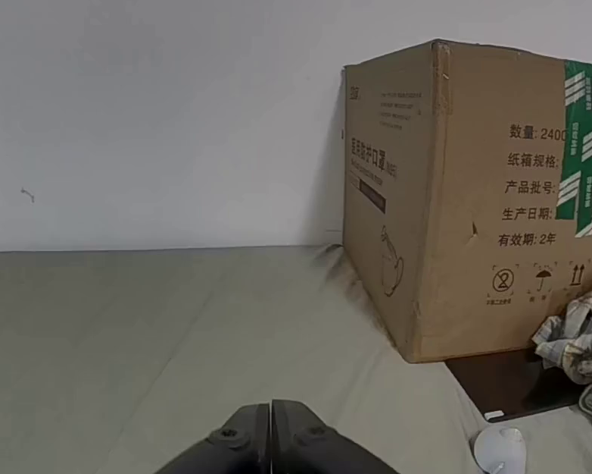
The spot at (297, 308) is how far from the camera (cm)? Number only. 86.2
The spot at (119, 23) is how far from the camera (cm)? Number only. 99.5
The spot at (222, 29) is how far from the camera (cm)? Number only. 103.1
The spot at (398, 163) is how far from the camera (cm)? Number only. 72.7
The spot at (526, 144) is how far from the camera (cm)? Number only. 57.6
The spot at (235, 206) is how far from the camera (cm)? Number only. 118.7
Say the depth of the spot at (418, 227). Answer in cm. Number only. 64.4
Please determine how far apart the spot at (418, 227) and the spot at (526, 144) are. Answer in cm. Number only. 21.0
